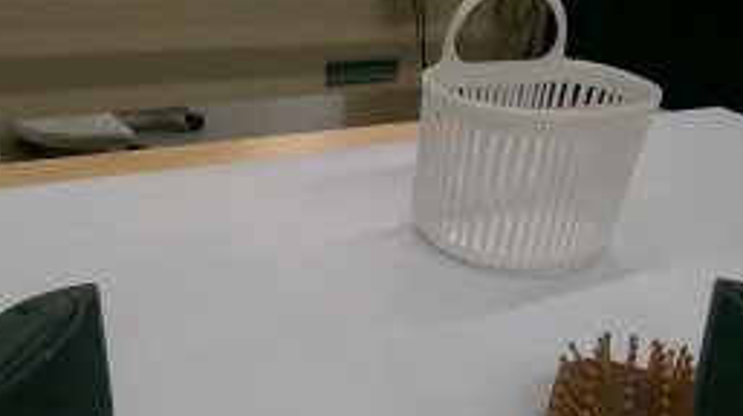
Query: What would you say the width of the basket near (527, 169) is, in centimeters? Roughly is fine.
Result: 12 cm
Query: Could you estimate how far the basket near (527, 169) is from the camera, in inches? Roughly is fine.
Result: 12 in
